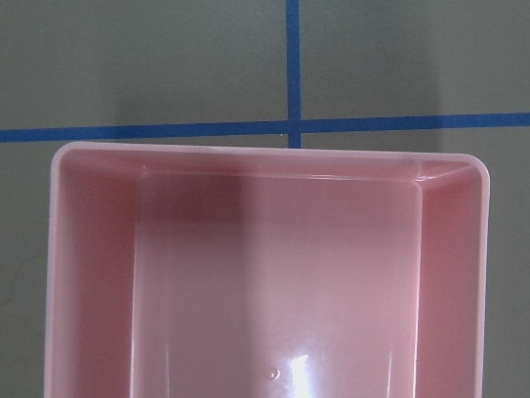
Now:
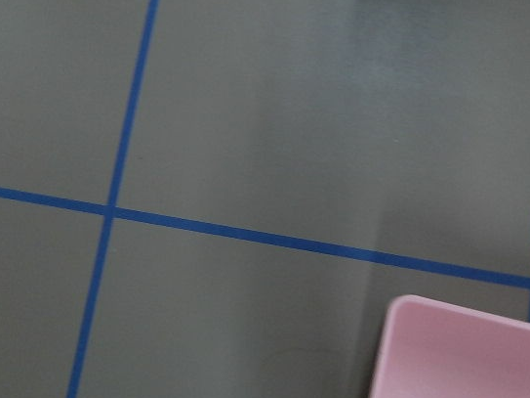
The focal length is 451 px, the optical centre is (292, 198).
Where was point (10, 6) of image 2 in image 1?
out of view
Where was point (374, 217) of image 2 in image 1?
[103, 88]
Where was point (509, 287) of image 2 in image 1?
[263, 136]
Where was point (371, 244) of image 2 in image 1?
[106, 120]
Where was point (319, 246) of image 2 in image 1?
[49, 135]
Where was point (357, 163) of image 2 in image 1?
[74, 29]
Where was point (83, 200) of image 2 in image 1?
out of view
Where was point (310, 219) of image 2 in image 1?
[33, 105]
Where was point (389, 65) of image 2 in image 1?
out of view
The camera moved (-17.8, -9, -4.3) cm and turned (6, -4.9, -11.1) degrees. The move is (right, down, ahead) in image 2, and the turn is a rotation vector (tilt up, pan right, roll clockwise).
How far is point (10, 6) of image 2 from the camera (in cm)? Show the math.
In image 1: out of view, so can't triangulate
Depth by eye ≈ 48.9 cm
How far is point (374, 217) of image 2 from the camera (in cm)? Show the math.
In image 1: (103, 88)
Lens distortion: small
With the camera's turn undone = (103, 88) rotated by (-6, 4.9, 11.1) degrees = (169, 110)
Shift in x = 169 - 374 = -205 px
Pixels from centre = 169 - 292 = -123 px
Depth = (focal length × move right - pixels from centre × move ahead) / shift = (451 × (-17.8) - (-123) × (-4.3)) / (-205) = (-8027.8 - 528.9) / (-205) = -8556.7 / (-205) = 41.7 cm
